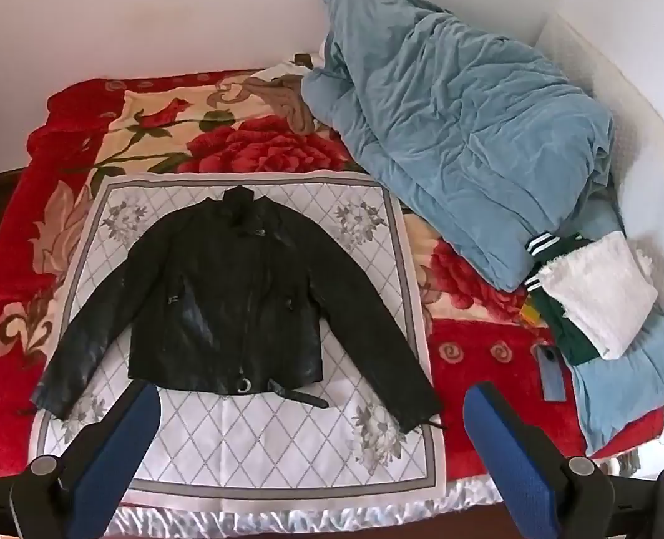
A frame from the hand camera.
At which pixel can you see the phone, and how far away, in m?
551,373, 0.930 meters
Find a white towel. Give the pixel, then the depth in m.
594,295, 0.864 meters
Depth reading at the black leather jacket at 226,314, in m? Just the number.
0.880
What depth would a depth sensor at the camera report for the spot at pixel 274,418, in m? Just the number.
0.775
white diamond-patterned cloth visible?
yes
